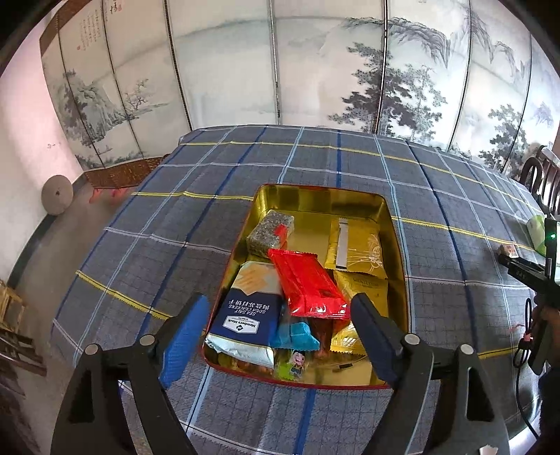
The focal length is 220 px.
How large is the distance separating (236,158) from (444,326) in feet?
1.589

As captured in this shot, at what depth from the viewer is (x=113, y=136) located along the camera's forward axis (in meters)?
1.085

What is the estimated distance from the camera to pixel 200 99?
90.2 cm

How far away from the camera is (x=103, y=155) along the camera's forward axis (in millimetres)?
1210

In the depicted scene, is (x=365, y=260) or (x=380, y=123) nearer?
(x=365, y=260)

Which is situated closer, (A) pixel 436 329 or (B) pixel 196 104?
(A) pixel 436 329

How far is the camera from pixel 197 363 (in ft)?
0.611

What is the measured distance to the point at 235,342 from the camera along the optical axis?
160mm

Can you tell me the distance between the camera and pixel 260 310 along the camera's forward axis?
0.187 meters

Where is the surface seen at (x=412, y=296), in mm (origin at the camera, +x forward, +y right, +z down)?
(220, 163, 72)

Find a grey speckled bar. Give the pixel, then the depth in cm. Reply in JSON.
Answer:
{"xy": [267, 232], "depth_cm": 26.1}

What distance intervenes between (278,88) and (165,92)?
0.618 m

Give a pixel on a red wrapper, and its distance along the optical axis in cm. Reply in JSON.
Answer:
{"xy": [308, 286], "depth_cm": 18.9}

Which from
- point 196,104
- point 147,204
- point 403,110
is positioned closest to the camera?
point 147,204

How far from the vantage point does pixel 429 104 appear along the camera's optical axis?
28.06 inches

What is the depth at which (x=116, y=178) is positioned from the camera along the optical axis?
140.5 cm

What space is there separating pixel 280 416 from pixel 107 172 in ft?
6.679

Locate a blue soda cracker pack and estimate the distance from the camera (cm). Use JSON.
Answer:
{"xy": [244, 315], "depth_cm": 18.1}

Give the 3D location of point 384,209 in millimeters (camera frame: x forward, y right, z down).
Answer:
(259, 139, -37)

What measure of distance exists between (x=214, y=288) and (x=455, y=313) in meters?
0.309

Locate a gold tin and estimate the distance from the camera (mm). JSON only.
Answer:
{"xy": [394, 246], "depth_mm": 220}
